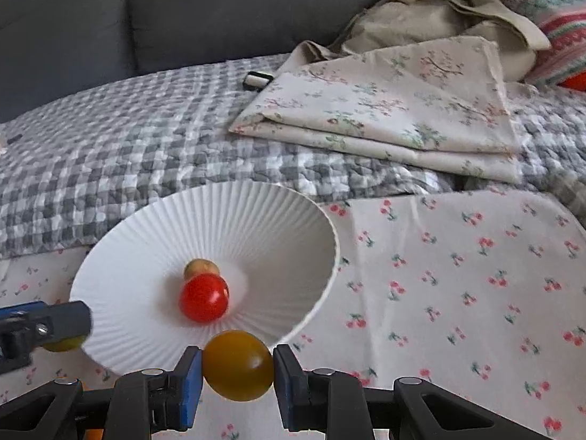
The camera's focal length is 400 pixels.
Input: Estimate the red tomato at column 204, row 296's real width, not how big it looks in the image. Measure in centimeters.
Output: About 3.6 centimeters
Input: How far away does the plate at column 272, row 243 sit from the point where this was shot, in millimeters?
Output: About 330 millimeters
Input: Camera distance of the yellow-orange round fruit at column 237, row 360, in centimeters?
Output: About 12.8 centimeters
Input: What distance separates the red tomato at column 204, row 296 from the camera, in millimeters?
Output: About 289 millimeters
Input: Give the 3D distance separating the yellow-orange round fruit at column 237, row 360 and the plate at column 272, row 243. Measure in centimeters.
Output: About 20.9 centimeters
